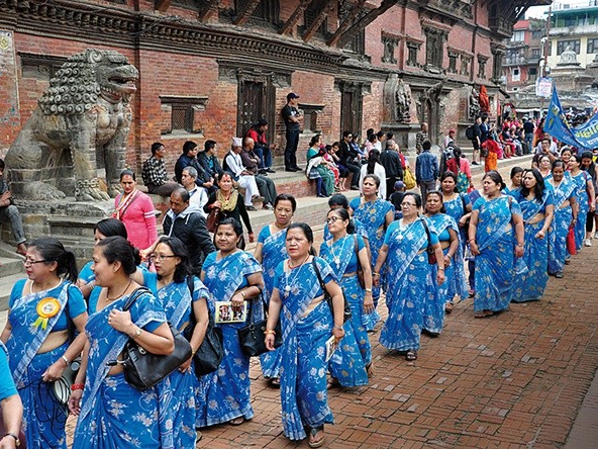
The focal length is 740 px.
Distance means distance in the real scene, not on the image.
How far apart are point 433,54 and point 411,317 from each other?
24134 millimetres

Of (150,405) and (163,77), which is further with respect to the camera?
(163,77)

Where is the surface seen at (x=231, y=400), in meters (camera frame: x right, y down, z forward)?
(-0.53, 1.39, 5.85)

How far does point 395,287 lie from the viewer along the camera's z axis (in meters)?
7.67

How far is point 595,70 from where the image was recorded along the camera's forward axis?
5349cm

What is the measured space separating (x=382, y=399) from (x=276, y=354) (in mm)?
1072

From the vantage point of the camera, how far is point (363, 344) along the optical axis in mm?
6780

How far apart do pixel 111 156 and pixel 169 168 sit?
4.11 metres

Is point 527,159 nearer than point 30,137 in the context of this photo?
No

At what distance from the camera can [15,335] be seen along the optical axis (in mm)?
4262

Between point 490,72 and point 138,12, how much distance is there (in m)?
27.8

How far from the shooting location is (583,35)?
250ft

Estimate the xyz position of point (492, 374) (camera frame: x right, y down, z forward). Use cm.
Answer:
(190, 147, 720)

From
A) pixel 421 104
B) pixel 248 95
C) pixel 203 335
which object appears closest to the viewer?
pixel 203 335

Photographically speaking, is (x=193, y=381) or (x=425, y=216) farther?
(x=425, y=216)

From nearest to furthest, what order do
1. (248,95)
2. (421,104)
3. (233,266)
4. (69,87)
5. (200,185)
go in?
(233,266) < (69,87) < (200,185) < (248,95) < (421,104)

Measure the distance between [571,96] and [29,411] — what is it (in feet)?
158

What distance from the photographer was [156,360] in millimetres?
3804

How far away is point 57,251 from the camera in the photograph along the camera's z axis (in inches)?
172

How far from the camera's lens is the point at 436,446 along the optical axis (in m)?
5.58

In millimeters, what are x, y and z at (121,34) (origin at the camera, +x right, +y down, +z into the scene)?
(-3146, -3362, 13155)

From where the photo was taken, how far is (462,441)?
5648mm

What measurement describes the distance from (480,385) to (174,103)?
31.4ft
